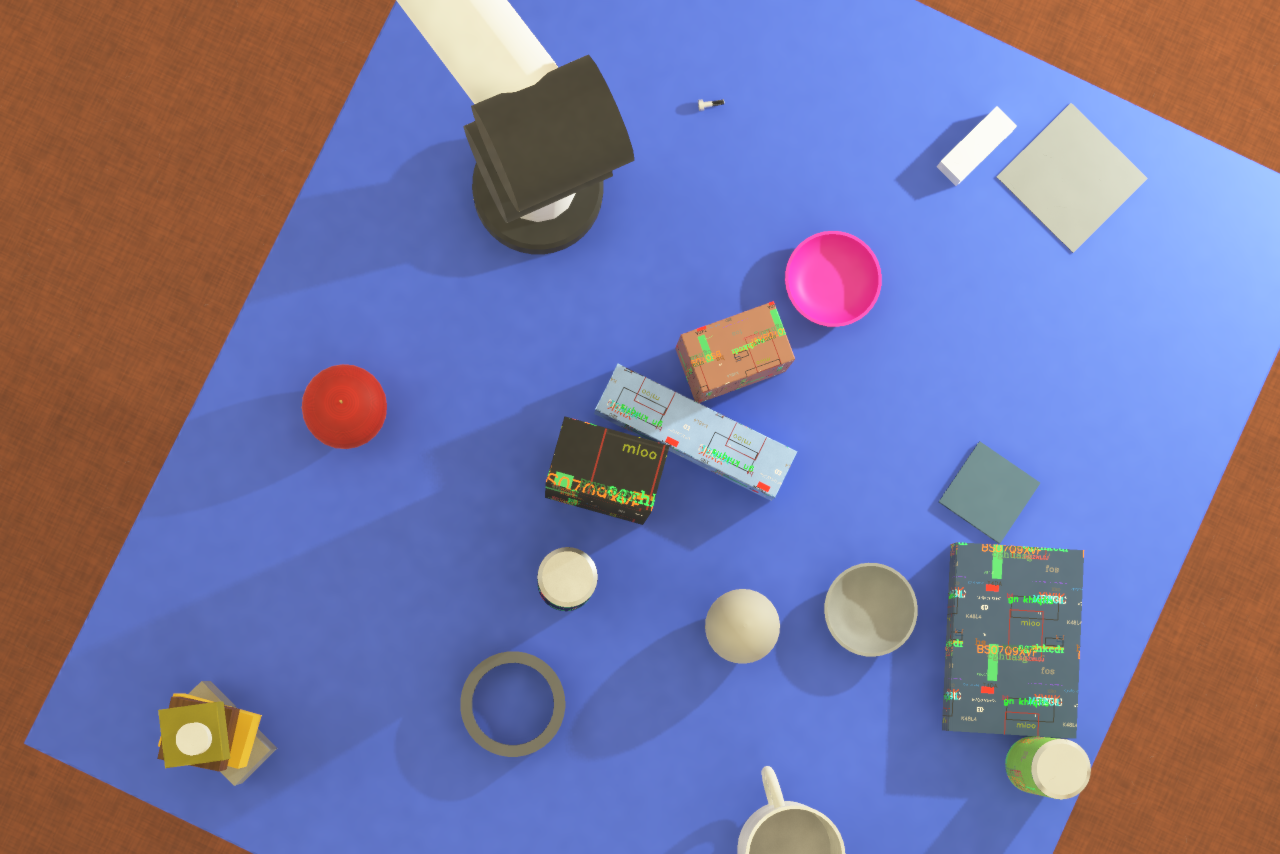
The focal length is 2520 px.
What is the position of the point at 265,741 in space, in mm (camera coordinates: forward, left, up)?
(2301, 341, -287)

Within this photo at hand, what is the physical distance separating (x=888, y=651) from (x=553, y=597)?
334 millimetres

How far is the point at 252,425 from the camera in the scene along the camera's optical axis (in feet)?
7.764

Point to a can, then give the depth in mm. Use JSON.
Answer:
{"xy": [566, 579], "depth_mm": 2230}

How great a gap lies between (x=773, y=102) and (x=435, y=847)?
0.773 metres

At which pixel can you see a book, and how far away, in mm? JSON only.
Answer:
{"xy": [1013, 640], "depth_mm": 2340}

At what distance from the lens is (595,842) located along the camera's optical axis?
2340 mm

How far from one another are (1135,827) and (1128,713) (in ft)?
0.483

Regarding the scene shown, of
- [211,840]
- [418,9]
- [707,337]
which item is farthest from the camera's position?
[211,840]

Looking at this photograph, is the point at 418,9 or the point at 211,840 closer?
the point at 418,9

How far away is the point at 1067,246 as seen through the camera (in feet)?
7.918

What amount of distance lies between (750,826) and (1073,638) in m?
0.349

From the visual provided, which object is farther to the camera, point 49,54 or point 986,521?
point 49,54

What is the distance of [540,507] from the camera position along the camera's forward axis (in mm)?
2370

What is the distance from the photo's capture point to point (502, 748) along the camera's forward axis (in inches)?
91.40

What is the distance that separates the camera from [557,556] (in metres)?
2.232

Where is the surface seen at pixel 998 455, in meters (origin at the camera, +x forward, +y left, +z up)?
(2.385, -0.339, -0.027)

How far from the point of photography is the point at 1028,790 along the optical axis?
2304mm

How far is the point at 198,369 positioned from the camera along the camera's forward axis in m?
3.286
